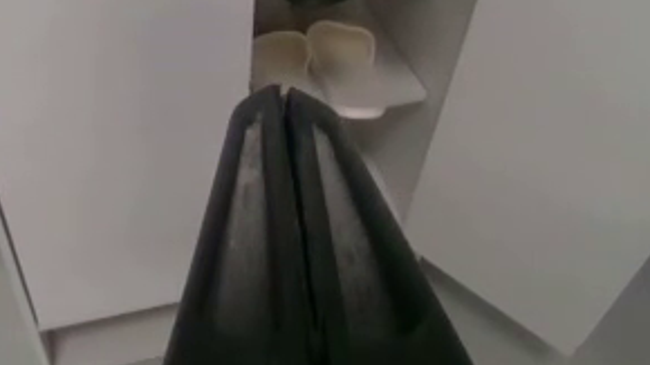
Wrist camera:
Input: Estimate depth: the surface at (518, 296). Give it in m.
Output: Maybe 0.920 metres.
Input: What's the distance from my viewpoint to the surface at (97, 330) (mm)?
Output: Maybe 989 millimetres.
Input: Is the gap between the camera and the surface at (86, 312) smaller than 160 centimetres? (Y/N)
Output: Y
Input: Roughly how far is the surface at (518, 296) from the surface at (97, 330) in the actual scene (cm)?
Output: About 54.6 centimetres, straight-line.
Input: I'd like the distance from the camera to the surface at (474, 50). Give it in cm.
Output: Approximately 76.4 centimetres.
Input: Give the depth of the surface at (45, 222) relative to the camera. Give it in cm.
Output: Approximately 69.9 centimetres.
